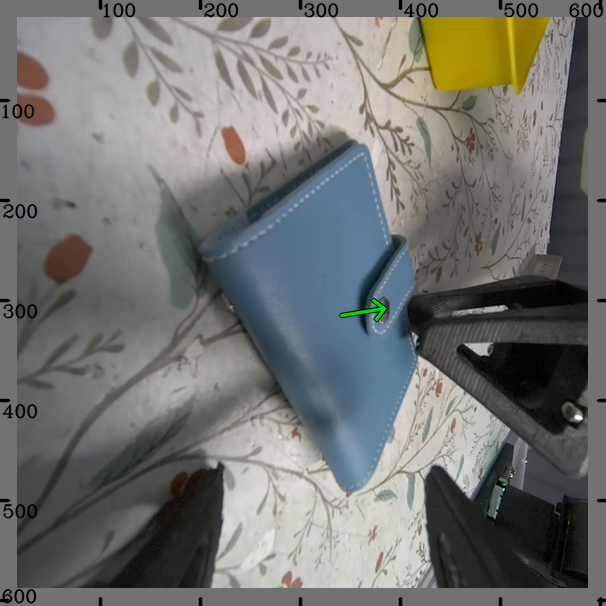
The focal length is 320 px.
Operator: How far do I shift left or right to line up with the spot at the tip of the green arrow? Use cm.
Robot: right 2.4
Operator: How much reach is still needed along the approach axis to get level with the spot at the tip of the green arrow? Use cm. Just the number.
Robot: 4.8
